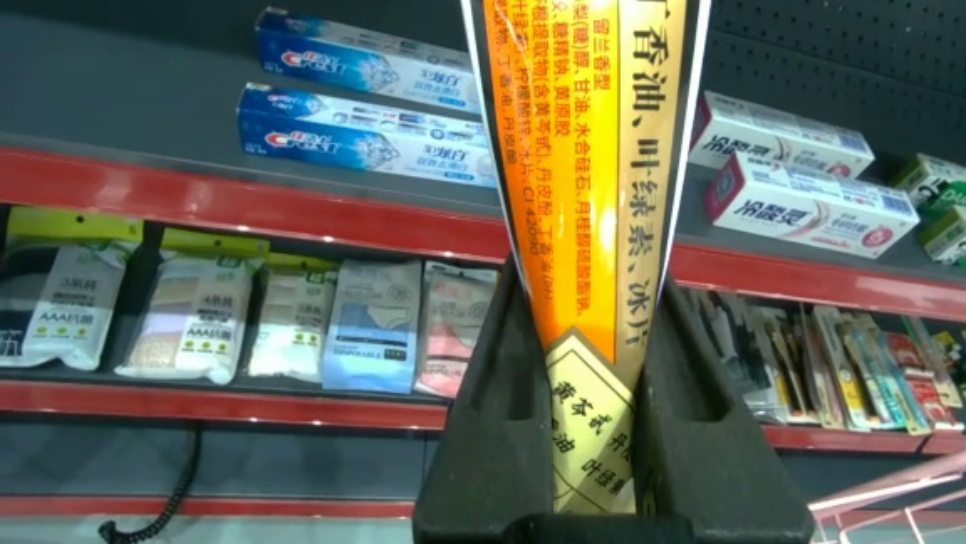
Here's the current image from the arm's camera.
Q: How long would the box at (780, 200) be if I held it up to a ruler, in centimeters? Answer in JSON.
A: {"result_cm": 19.3}
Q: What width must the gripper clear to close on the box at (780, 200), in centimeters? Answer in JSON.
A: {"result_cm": 6.6}
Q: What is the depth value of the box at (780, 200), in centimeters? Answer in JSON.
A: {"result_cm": 48.8}
